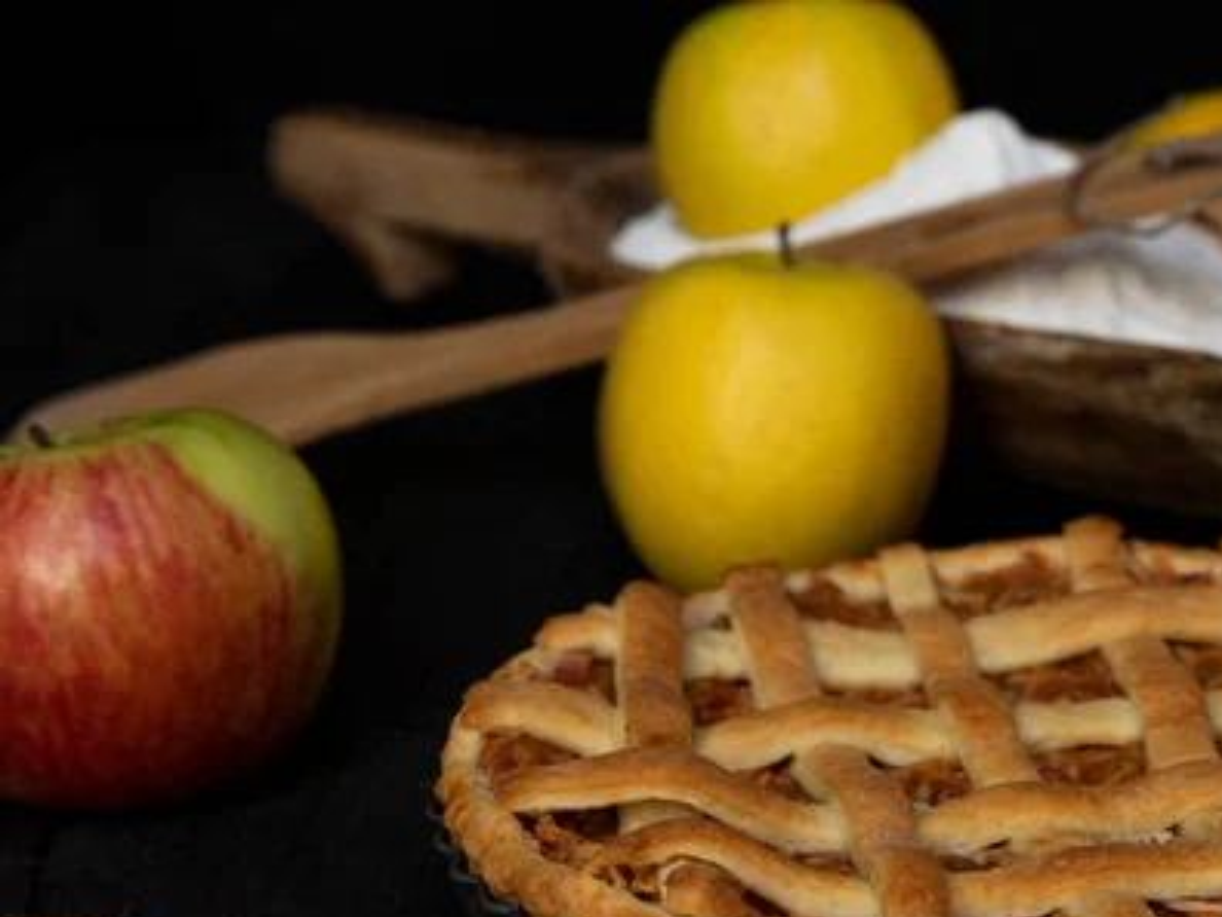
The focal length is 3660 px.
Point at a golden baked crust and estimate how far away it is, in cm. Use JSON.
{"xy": [1041, 788], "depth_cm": 66.4}
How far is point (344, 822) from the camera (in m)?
0.750
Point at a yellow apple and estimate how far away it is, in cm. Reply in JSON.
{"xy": [769, 415], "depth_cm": 80.3}
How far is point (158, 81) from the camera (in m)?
1.261
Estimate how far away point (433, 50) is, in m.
1.270
